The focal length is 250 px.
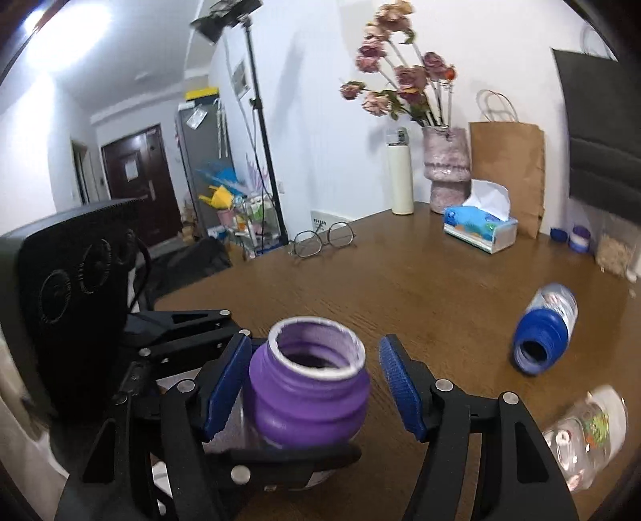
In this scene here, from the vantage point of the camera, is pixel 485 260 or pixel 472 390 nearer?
pixel 472 390

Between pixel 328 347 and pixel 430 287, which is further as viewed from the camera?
pixel 430 287

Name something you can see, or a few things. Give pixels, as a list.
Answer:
- clear cup (589,433)

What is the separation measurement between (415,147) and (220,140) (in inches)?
91.43

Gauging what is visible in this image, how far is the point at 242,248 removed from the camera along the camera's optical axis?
2.022 m

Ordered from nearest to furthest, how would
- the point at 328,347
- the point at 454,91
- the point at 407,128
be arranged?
the point at 328,347
the point at 454,91
the point at 407,128

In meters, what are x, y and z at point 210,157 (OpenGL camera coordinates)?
(-1.141, 1.225, -2.264)

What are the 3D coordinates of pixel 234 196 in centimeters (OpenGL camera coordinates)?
(-74.6, 68.6, -208.7)

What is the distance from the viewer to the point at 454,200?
554 mm

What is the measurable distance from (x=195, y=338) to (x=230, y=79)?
97.69 inches

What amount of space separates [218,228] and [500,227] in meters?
2.647

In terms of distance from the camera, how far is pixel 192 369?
0.120 m

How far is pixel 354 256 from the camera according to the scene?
1.442 ft

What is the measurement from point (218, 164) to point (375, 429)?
2.725m

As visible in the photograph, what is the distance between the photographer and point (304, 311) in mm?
318

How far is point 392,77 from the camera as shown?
0.575 m

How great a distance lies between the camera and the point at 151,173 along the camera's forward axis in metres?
3.098

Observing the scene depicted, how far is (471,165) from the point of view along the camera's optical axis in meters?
0.504
